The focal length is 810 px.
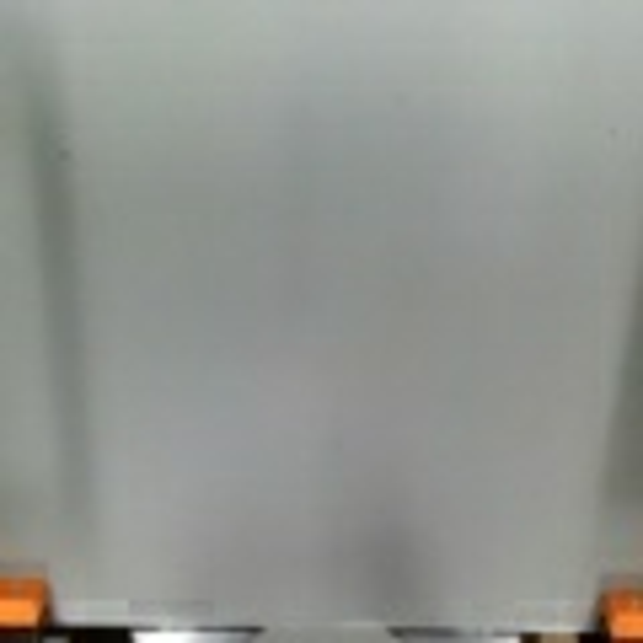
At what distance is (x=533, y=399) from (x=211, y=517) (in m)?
0.15

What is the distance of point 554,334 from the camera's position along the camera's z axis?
33.2 centimetres

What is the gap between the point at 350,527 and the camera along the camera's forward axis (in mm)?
369

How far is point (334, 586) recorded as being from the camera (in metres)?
0.38

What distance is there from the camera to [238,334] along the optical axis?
0.33m

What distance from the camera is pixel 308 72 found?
11.88 inches

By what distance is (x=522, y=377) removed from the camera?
1.114 ft

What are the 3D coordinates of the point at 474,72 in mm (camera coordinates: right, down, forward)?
(46, -101, 300)

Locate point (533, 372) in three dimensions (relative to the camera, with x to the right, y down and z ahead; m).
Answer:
(0.077, 0.010, 0.338)

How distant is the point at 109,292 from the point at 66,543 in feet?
0.40

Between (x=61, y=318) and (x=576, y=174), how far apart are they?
21.2 centimetres

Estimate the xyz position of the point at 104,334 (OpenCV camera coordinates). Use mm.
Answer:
(-100, -5, 335)

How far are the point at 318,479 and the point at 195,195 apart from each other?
0.439ft

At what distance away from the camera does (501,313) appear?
12.96 inches

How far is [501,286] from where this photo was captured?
0.33 metres

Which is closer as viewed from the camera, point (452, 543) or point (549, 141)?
point (549, 141)

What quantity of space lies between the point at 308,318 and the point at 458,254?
6.6 centimetres

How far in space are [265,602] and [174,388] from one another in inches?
4.57

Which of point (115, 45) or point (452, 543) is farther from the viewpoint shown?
point (452, 543)

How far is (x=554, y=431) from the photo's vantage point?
34.9 cm
